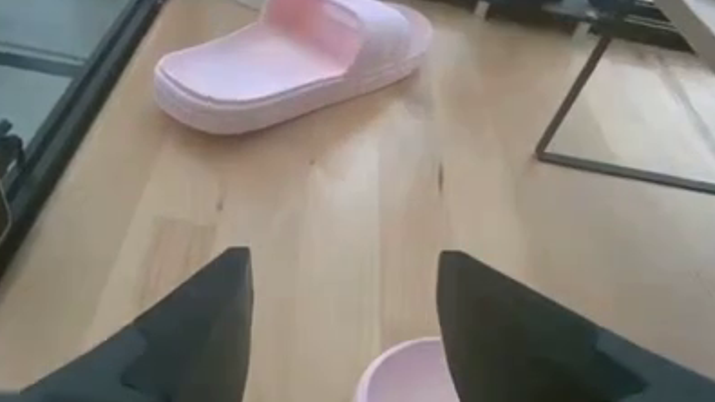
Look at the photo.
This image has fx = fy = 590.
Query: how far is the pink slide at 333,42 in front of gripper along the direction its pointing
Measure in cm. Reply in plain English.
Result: It's 34.6 cm.
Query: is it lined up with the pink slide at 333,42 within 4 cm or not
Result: yes
